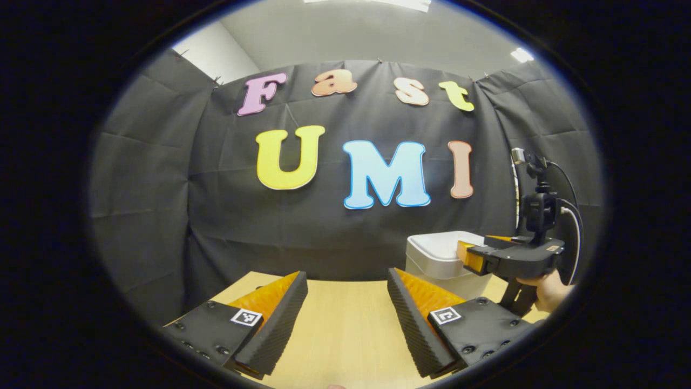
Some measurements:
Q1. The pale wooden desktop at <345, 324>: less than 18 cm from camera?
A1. no

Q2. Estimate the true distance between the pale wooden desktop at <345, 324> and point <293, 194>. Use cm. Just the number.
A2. 64.1

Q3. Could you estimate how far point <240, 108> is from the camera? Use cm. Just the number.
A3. 79.7

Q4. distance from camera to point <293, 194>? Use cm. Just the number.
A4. 76.5

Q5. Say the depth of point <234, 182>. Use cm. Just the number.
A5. 77.4

